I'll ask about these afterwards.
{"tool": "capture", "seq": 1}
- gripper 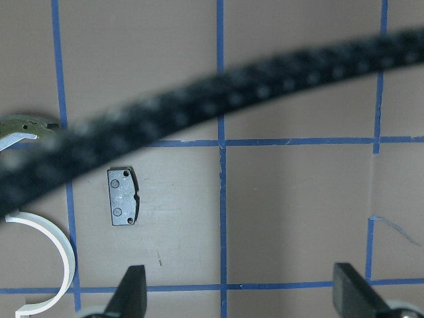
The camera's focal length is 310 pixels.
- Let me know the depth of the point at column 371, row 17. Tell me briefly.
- 45.6cm.
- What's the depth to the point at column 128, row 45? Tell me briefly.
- Maybe 45.4cm.
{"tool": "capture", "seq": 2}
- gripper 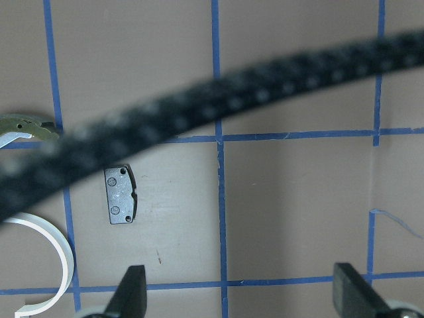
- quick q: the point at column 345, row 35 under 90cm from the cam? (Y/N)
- Y
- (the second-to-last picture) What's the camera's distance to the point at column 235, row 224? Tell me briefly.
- It's about 49.5cm away.
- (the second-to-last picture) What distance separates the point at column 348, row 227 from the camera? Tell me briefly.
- It's about 50.0cm away.
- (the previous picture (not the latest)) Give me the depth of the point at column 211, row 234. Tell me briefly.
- Roughly 49.6cm.
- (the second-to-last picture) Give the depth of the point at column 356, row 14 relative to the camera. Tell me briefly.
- About 45.5cm from the camera.
